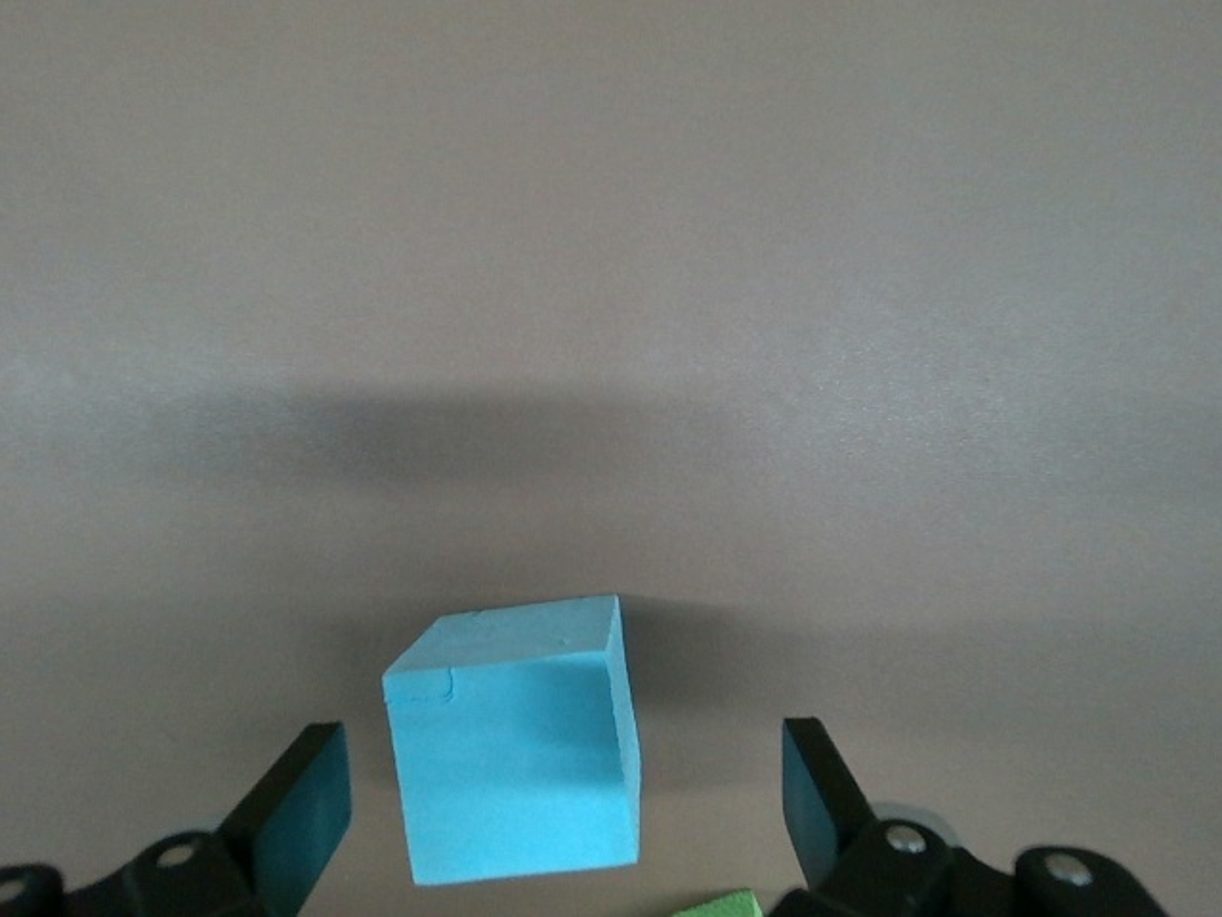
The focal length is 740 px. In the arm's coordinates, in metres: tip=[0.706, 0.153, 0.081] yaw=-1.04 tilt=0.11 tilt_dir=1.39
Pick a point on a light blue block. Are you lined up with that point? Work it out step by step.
Light blue block: pixel (518, 736)
Spot straight below the gripper: (579, 693)
Gap right in the image ~ -0.016 m
Gap up in the image ~ -0.011 m
Image right, in the arm's axes = (cos(yaw), sin(yaw)) = (cos(-1.04), sin(-1.04)) = (0.506, -0.862)
Image up, in the arm's axes = (-sin(yaw), cos(yaw)) = (0.862, 0.506)
Move = gap right * image right + gap up * image up = -0.016 * (0.506, -0.862) + (-0.011) * (0.862, 0.506) = (-0.018, 0.008) m
Goal = tip + move = (0.706, 0.153) + (-0.018, 0.008) = (0.688, 0.161) m
Length of the move = sqrt((-0.018)**2 + 0.008**2) = 0.01970 m
Lined up (within 0.02 m)? 0.01970 < 0.02, so yes
